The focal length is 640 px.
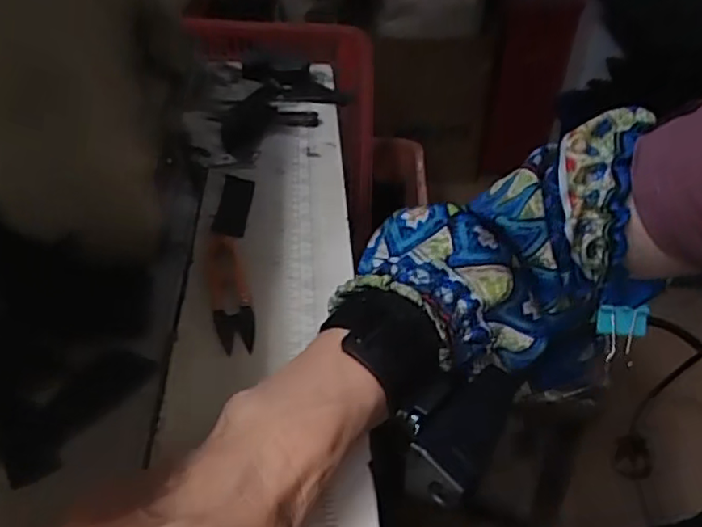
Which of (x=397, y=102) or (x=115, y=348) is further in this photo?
(x=397, y=102)

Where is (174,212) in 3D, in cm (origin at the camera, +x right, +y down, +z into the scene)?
(-12.6, -3.7, 45.5)

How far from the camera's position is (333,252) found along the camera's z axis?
0.442 metres

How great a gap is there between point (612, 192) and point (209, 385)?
229 millimetres

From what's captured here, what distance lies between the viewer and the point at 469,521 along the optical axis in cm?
76.9

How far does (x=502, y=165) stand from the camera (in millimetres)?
1926

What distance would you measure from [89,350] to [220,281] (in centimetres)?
8.9

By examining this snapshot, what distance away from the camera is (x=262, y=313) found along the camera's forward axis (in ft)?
1.285

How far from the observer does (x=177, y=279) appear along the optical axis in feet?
1.377

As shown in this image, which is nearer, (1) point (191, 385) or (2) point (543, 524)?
(1) point (191, 385)

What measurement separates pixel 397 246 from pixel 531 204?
0.070 metres

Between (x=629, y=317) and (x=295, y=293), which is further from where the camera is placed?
(x=295, y=293)

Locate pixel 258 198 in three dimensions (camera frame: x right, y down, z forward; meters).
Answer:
(-0.071, -0.050, 0.490)

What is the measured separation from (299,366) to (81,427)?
0.126 metres

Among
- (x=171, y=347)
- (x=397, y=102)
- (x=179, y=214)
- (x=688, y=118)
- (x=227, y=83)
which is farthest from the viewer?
(x=397, y=102)

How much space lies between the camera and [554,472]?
30.47 inches

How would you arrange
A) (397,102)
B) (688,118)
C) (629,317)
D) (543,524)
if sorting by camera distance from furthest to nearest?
(397,102), (543,524), (629,317), (688,118)

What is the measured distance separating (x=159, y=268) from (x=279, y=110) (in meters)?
0.241

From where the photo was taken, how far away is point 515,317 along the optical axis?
0.317 m

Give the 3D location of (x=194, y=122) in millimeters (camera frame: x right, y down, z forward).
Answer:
(-141, -127, 571)

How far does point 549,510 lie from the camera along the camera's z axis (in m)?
0.764

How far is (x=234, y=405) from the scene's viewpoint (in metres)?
0.272
